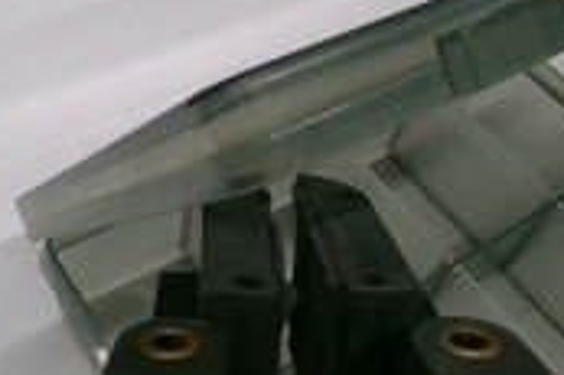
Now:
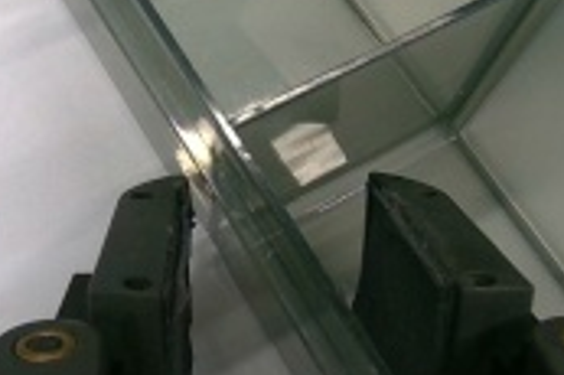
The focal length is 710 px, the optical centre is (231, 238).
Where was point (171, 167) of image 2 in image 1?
out of view
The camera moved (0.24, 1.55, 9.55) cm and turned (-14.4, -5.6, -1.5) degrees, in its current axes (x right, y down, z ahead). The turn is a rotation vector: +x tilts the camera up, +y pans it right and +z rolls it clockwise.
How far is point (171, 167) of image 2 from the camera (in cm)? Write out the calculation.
Match in image 1: out of view, so can't triangulate
Depth by eye ≈ 11.9 cm
